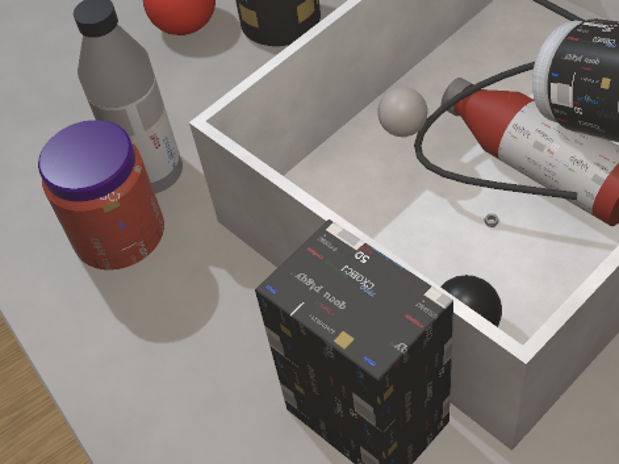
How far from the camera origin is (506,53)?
2.842 feet

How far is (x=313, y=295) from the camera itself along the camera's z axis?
546 millimetres

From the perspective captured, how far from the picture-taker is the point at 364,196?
30.85 inches

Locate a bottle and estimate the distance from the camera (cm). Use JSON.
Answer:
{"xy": [125, 88], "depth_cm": 71.5}

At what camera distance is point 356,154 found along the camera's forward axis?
812 mm

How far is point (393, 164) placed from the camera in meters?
0.80

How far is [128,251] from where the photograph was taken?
74.8 centimetres

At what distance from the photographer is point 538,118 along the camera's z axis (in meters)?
0.74

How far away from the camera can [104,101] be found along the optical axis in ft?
2.37
